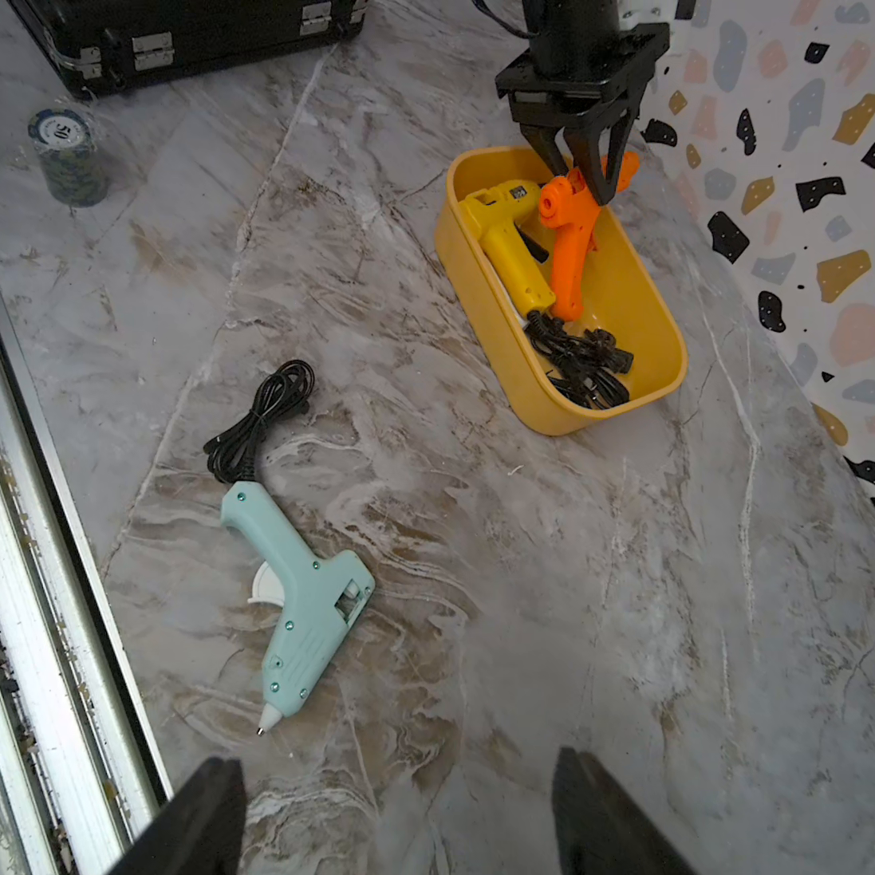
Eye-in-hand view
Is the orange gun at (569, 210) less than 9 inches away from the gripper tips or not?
no
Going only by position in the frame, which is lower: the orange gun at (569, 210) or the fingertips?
the fingertips
